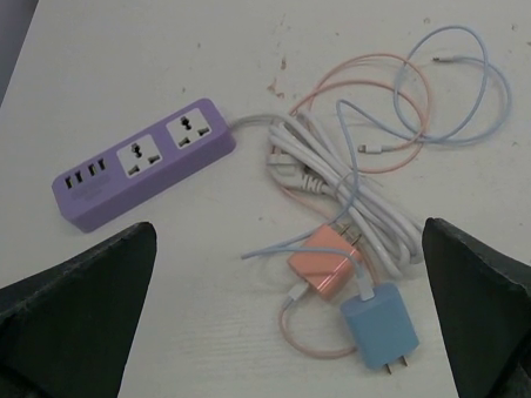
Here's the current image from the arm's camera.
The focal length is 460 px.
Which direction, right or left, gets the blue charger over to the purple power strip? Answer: Left
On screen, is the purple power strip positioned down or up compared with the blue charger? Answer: Up
